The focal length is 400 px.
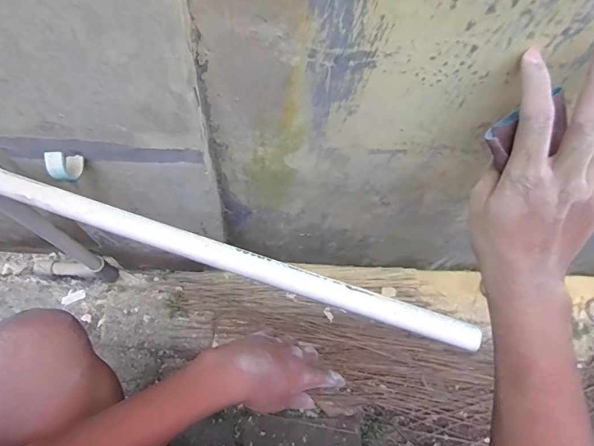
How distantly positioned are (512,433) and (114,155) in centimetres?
40.4

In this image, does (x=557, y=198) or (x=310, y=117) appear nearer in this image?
(x=557, y=198)

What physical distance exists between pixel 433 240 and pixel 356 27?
455 mm

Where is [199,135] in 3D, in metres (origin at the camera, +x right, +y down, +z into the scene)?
(-0.086, -0.077, 0.349)

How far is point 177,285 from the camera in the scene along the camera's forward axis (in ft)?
2.395

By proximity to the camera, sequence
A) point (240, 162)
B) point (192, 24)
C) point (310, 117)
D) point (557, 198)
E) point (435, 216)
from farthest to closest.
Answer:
point (435, 216) > point (240, 162) > point (310, 117) > point (557, 198) > point (192, 24)

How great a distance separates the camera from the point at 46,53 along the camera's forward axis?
0.261 metres

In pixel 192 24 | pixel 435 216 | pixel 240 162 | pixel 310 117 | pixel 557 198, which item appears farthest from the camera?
pixel 435 216

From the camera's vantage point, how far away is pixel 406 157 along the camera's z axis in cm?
43.3

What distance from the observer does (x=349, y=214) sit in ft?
1.890

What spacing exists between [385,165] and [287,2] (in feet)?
0.741

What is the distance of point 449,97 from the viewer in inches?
13.58

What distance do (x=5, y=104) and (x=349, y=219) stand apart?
1.424 feet

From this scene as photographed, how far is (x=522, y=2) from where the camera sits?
262 millimetres

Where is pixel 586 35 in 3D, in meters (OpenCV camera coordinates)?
(0.192, -0.125, 0.285)

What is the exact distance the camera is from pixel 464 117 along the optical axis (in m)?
0.371

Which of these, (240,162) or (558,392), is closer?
(558,392)

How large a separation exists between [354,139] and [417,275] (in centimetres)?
47.8

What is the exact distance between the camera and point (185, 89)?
29.5 cm

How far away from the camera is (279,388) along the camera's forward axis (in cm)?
38.7

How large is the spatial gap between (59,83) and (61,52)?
0.114 feet

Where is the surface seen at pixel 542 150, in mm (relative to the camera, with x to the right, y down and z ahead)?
(170, -51, 296)

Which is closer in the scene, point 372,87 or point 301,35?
point 301,35
